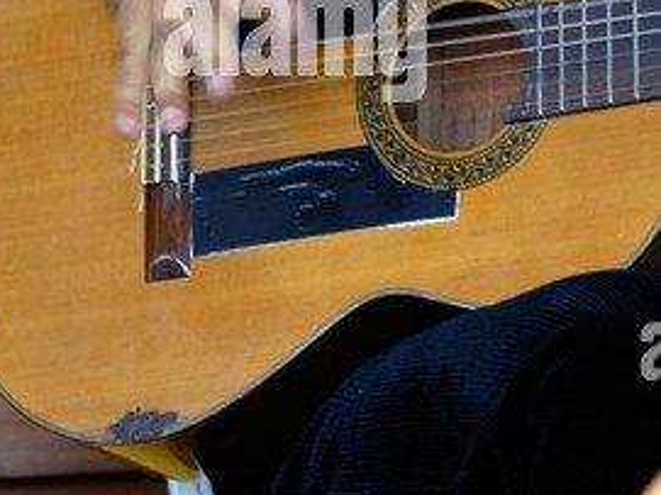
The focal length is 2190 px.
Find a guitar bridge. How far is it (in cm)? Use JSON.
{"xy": [164, 198], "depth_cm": 126.0}
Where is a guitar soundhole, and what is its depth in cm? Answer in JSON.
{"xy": [464, 79], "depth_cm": 124.6}
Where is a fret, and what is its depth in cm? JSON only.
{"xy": [637, 47], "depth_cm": 117.5}
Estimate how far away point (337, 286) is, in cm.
120.8
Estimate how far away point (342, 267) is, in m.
1.21
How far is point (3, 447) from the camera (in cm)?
153.2
